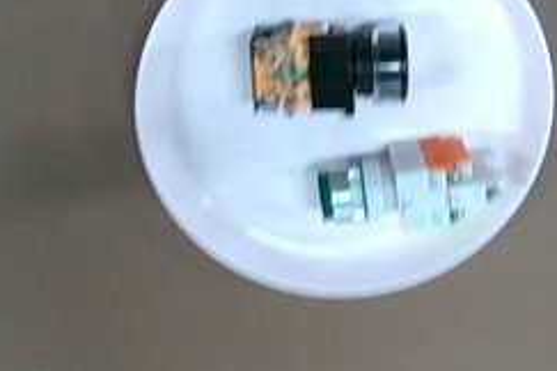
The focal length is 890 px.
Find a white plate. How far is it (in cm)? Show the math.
Pixel: (232, 170)
Opposite edges: (136, 100), (553, 100)
Size in the image = 553 - 136 = 417 px
True size ≈ 18.8 cm
Distance = focal length × true size / size in the image = 890 × 18.8 / 417 = 40.1 cm
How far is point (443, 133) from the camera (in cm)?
41.3
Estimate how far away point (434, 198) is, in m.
0.390
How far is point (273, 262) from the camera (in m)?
0.431
